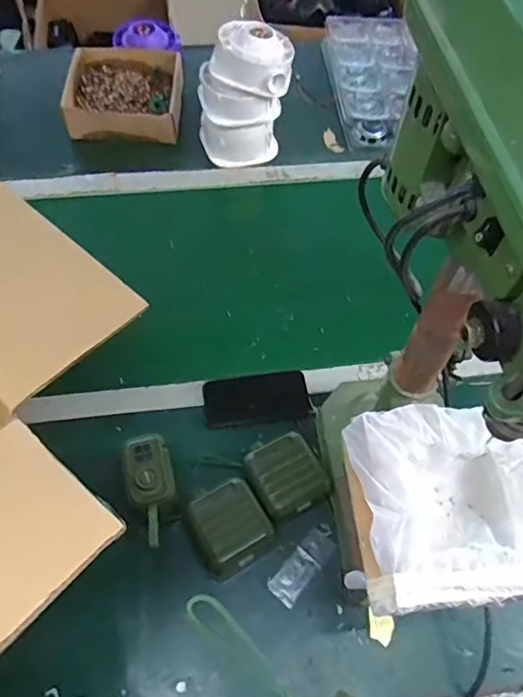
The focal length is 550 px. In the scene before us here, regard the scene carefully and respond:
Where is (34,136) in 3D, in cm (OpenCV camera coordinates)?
(-43.8, -40.9, 108.1)

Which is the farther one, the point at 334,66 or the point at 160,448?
the point at 334,66

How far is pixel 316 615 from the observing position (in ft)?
2.130

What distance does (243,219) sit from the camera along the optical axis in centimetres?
93.8

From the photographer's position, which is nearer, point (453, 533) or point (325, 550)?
point (453, 533)

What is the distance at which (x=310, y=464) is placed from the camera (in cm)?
70.1

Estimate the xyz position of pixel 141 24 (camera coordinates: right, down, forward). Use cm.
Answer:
(-25.0, -67.4, 116.2)

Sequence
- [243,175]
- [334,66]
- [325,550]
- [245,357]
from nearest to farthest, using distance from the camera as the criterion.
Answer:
[325,550]
[245,357]
[243,175]
[334,66]

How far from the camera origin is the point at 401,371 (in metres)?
0.603

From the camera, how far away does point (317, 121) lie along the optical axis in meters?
1.129

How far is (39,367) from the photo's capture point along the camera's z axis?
509 millimetres

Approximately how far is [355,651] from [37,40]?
198.7cm

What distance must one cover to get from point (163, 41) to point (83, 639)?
111.9 centimetres

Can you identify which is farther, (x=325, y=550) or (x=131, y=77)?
(x=131, y=77)

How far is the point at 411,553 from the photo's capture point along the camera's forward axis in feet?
1.575

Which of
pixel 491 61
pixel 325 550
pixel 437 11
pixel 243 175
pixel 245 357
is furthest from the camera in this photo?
pixel 243 175

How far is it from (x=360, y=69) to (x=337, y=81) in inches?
2.08

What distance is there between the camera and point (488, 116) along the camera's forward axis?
0.296m

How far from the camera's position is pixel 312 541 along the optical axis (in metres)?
0.693

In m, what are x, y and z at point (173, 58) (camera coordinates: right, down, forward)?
(-0.178, -0.587, 1.129)

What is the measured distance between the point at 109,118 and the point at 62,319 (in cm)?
65.8

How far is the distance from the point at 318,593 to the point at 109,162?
83.5cm

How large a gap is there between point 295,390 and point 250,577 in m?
0.254
